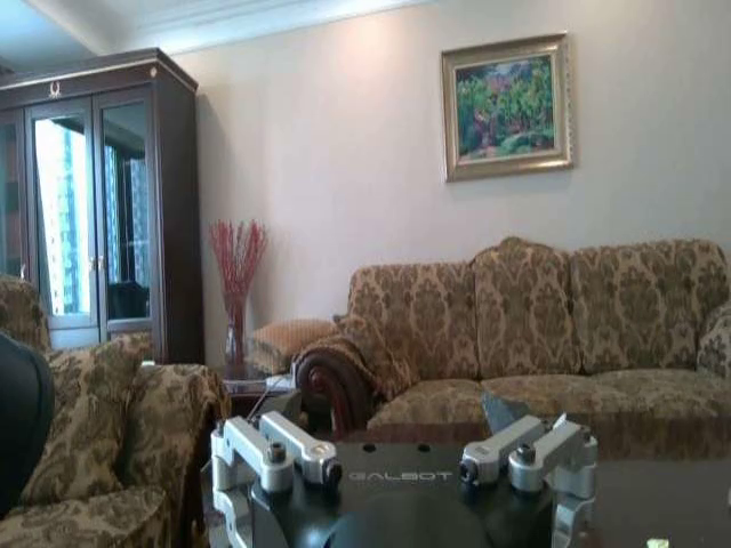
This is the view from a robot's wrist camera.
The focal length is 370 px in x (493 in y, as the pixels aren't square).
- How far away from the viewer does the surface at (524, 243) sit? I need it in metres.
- Approx. 2.24 m
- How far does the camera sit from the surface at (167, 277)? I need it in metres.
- Approx. 2.35 m
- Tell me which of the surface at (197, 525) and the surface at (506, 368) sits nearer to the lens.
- The surface at (197, 525)
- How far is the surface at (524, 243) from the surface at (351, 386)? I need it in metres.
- Approx. 1.31 m
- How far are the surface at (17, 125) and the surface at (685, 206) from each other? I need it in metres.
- Approx. 4.29 m
